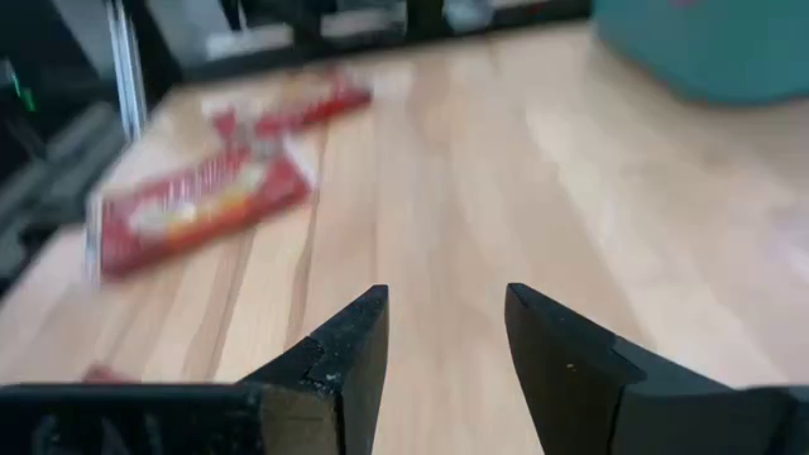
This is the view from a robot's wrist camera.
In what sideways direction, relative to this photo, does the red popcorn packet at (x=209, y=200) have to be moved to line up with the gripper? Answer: Right
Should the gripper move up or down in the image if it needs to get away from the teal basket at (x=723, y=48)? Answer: Down
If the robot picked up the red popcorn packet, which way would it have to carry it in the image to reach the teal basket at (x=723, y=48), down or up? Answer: Up
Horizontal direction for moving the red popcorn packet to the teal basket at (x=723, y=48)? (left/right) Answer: Right
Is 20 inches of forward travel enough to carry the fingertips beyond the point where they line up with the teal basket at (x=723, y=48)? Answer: Yes
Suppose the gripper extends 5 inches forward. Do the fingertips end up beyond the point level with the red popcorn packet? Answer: No
